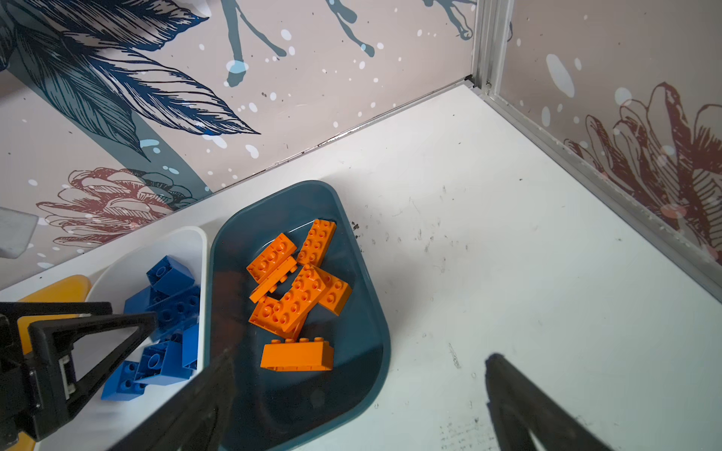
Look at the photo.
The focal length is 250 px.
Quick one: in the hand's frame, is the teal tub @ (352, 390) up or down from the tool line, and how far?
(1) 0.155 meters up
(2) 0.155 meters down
2
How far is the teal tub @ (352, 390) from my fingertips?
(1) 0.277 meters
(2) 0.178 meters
2
